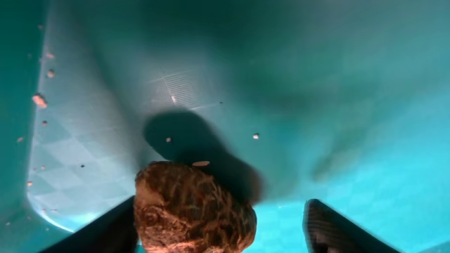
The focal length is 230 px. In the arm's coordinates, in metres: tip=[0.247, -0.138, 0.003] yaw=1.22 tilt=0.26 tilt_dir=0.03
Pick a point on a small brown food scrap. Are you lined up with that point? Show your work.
Small brown food scrap: pixel (39, 101)
Going straight down, the gripper lands at: (223, 207)
Offset right in the image ≈ -0.055 m
Offset up in the image ≈ 0.049 m
Image right, in the arm's axes = (cos(yaw), sin(yaw)) = (cos(1.22), sin(1.22)) = (0.344, 0.939)
Image up, in the arm's axes = (-sin(yaw), cos(yaw)) = (-0.939, 0.344)
Move = offset right × image right + offset up × image up = -0.055 × (0.344, 0.939) + 0.049 × (-0.939, 0.344) = (-0.065, -0.035) m
Target = tip + move = (0.247, -0.138) + (-0.065, -0.035) = (0.182, -0.173) m
Length of the move = √((-0.065)² + (-0.035)²) = 0.074 m
Lined up (within 0.02 m)? 0.074 ≥ 0.02, so no
